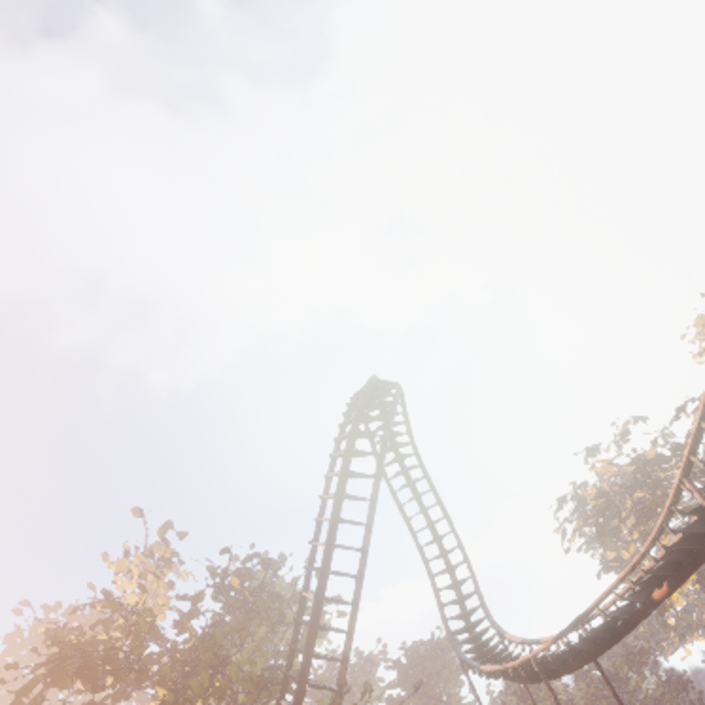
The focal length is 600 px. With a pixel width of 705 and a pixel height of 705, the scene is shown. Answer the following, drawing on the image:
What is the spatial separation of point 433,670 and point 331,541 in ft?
195

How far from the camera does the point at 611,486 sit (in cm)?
5188

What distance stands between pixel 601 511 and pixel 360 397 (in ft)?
109

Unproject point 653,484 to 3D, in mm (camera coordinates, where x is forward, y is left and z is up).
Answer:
(47862, -25018, -10754)

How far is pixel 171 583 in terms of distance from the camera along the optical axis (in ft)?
96.4

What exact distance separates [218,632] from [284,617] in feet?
9.24

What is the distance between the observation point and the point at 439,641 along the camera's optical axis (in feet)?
256

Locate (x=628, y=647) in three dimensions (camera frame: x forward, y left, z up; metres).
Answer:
(72.48, -34.01, -35.45)

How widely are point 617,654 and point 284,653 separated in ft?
196

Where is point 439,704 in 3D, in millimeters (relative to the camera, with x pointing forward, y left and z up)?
(74287, -11095, -41203)

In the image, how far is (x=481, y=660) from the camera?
89.1 feet

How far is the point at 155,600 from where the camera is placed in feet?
104

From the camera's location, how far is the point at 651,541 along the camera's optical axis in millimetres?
15893

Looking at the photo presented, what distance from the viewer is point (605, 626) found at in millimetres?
19012

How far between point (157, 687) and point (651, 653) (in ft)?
209

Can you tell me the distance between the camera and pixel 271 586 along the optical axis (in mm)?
30996

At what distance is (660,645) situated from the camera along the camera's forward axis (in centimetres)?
6827
